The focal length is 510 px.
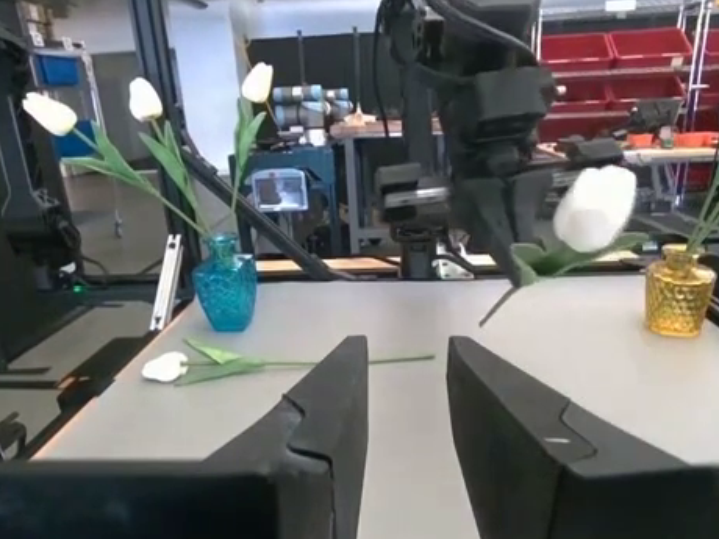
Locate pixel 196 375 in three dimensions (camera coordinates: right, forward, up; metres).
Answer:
(-0.183, 0.566, -0.120)

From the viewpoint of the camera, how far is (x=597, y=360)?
1.799 ft

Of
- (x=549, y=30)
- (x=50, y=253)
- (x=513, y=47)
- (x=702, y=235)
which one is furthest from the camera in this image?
(x=549, y=30)

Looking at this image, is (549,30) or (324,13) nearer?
(549,30)

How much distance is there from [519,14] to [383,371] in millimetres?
368

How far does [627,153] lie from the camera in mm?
2767

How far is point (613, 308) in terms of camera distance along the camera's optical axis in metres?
0.671

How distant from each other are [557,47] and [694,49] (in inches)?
37.48

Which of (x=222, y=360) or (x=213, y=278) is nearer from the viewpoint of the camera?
(x=222, y=360)

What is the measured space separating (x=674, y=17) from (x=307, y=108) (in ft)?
9.195

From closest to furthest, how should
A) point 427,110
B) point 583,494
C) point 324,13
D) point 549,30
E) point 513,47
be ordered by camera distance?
point 583,494
point 513,47
point 427,110
point 549,30
point 324,13

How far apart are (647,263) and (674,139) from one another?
2563mm

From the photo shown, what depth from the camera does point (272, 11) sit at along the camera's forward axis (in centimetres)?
416.3

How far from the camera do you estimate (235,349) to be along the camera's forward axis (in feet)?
2.051

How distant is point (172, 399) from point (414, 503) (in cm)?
28.6

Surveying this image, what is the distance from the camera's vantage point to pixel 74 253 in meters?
0.833

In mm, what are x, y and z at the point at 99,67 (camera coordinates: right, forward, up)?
(-2003, 3850, 1552)

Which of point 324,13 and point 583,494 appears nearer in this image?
point 583,494

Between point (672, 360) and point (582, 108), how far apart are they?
3.518 meters

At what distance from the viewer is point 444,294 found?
0.747 metres

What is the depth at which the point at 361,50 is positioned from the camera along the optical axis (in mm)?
3464

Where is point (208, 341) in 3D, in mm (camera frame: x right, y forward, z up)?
(-194, 648, -93)

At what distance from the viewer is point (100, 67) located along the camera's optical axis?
3.851 meters
